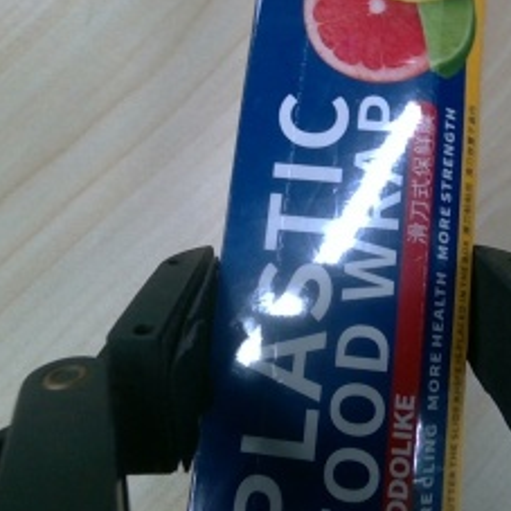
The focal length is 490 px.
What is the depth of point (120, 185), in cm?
14.7
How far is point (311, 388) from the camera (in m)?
0.077
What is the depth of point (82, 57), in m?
0.151
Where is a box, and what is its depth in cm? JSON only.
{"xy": [329, 446], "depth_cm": 7.5}
